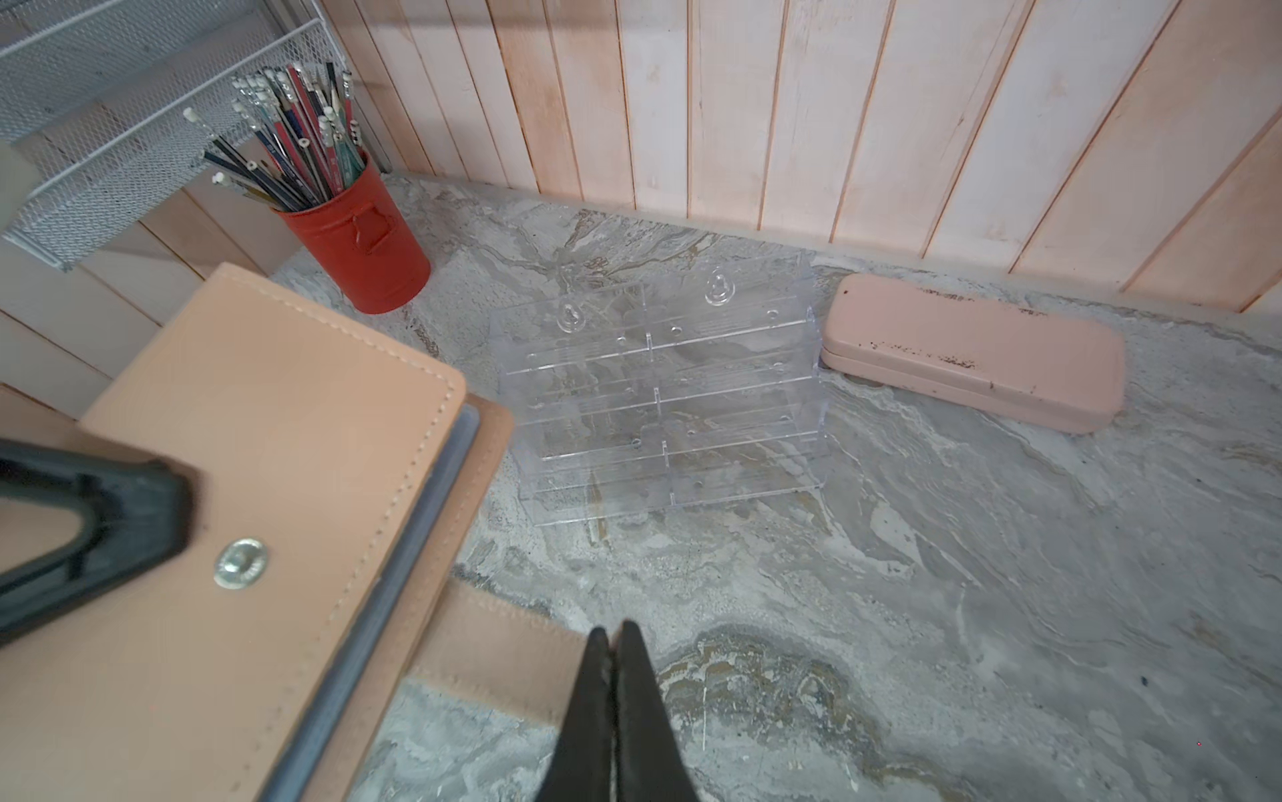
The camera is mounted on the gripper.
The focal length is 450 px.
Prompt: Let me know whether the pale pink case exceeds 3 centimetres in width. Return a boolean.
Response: true

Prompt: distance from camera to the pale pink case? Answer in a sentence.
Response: The camera sees the pale pink case at a depth of 29.3 centimetres.

